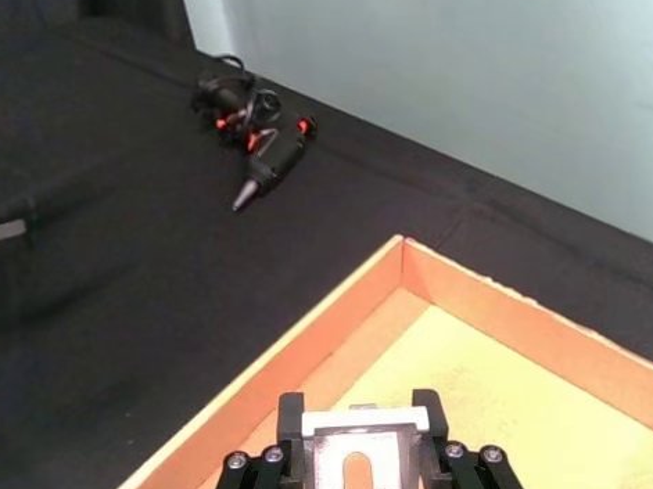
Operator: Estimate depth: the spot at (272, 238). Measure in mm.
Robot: 379 mm
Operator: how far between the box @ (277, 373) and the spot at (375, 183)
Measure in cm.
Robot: 19.3 cm
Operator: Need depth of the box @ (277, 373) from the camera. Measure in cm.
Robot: 27.1 cm
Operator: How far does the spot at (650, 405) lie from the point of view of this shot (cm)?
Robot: 26.3 cm
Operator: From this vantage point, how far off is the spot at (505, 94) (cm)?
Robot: 68.4 cm
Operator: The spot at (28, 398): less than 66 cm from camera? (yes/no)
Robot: yes
